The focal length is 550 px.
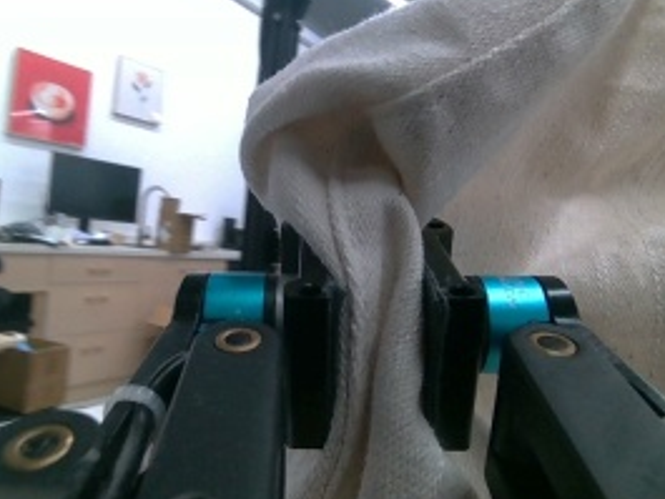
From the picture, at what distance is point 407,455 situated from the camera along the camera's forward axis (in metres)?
0.088

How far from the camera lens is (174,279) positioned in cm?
347.3

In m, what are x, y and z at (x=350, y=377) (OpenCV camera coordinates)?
(0.003, 0.021, 0.091)

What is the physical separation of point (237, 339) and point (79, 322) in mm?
3147

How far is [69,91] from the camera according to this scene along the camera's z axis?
3344 millimetres

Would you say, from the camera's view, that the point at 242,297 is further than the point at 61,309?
No

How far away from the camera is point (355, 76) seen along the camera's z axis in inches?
3.73

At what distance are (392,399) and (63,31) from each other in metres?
3.873

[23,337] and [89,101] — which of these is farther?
[89,101]

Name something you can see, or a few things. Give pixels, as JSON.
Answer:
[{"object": "fabric", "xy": [530, 184]}]

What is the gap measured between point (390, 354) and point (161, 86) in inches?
166.58

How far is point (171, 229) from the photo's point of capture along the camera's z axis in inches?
137.73

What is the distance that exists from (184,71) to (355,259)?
4.396 metres

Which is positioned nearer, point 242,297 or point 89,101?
point 242,297

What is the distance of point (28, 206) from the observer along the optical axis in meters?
3.173

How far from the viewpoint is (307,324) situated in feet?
0.279

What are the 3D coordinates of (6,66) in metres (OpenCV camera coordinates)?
(-1.886, -1.059, 3.017)

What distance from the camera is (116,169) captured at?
139.36 inches
